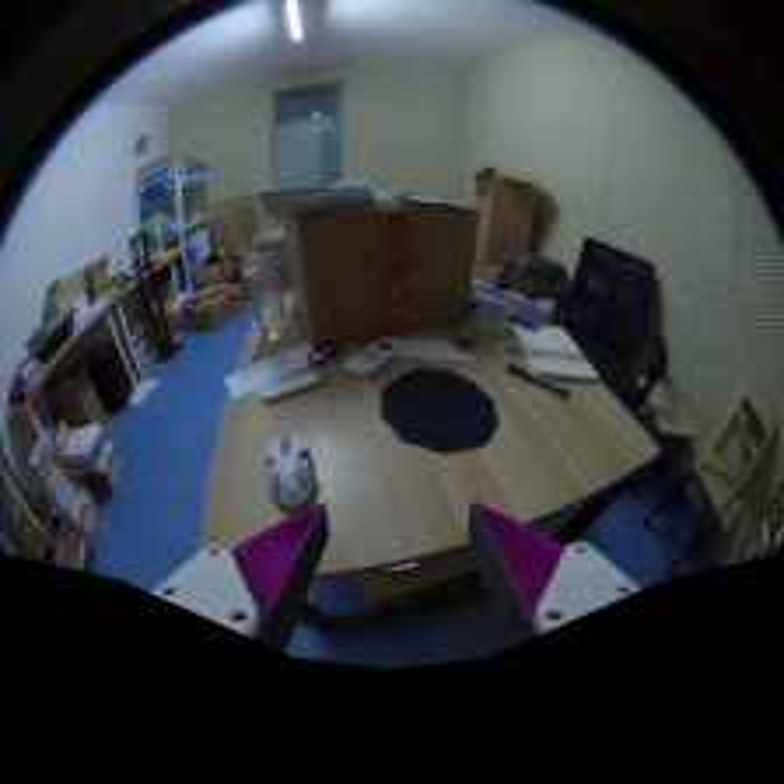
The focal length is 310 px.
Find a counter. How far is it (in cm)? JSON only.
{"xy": [404, 474], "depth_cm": 41.8}
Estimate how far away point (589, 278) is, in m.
1.28
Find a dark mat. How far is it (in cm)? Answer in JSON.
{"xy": [442, 411], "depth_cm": 52.1}
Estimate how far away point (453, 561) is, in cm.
59.6
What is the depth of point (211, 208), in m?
2.46
